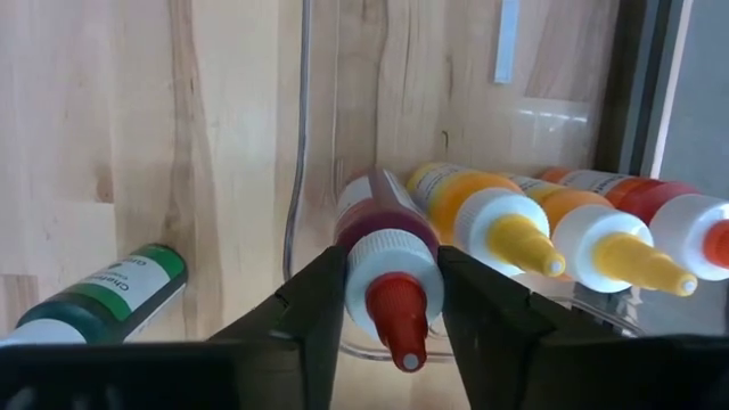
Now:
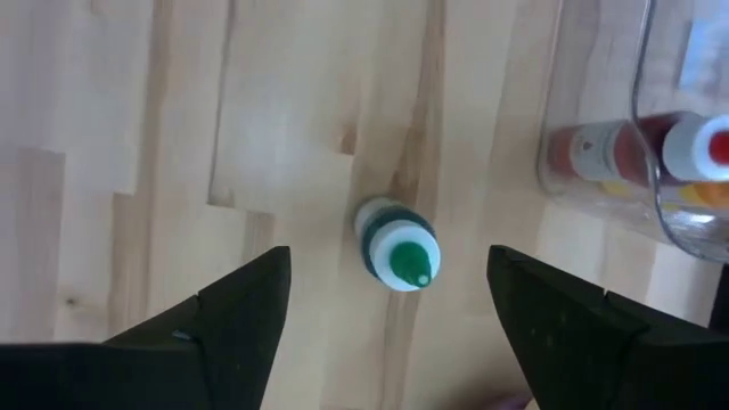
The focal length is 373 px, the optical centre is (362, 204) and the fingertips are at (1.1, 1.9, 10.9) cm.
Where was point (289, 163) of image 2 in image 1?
[41, 219]
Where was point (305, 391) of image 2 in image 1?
out of view
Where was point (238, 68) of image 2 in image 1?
out of view
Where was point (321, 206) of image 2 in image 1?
[89, 261]
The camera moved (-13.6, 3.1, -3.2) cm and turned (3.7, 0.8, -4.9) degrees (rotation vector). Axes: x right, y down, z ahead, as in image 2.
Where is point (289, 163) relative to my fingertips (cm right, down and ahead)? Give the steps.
In image 1: (41, 219)
Lens distortion: small
Without the rotation = (41, 219) rotated by (-3.7, -0.8, 4.9) degrees = (30, 215)
Shift in x = 30 - 289 = -259 px
Pixels from centre = 30 - 362 = -332 px
Depth = (focal length · move right - pixels from centre · move ahead) / shift = (373 · (-13.6) - (-332) · (-3.2)) / (-259) = (-5072.8 - 1062.4) / (-259) = -6135.2 / (-259) = 23.7 cm
Right of the camera = (x - centre x) · depth / focal length = (289 - 362) · 23.7 / 373 = -4.6 cm
Down from the camera = (y - centre y) · depth / focal length = (163 - 204) · 23.7 / 373 = -2.6 cm
Offset = (right, down, depth) - fingertips = (-4.6, -2.6, 23.7) - (1.1, 1.9, 10.9) = (-5.7, -4.5, 12.8) cm
Between the fingers? no
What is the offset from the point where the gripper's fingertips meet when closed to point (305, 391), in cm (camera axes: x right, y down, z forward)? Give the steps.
In image 1: out of view, so can't triangulate
Estimated depth ≈ 25.0 cm
Right of the camera = (x - centre x) · depth / focal length = (305 - 362) · 25.0 / 373 = -3.8 cm
Down from the camera = (y - centre y) · depth / focal length = (391 - 204) · 25.0 / 373 = 12.5 cm
Offset = (right, down, depth) - fingertips = (-3.8, 12.5, 25.0) - (1.1, 1.9, 10.9) = (-4.9, 10.6, 14.1) cm
Between the fingers? no
